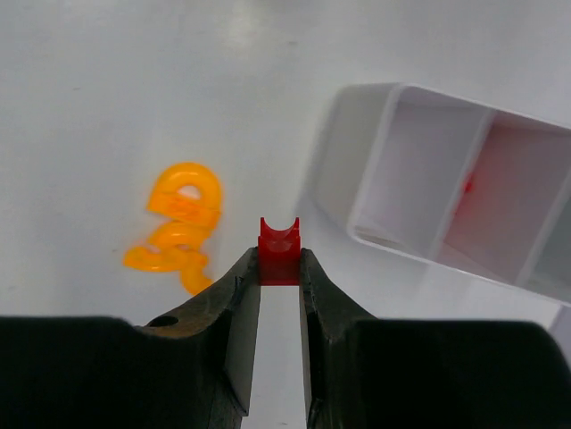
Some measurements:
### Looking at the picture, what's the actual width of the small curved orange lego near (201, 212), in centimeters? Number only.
4.4

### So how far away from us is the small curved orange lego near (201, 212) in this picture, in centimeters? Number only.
24.4

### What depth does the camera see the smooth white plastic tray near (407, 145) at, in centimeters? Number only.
24.8

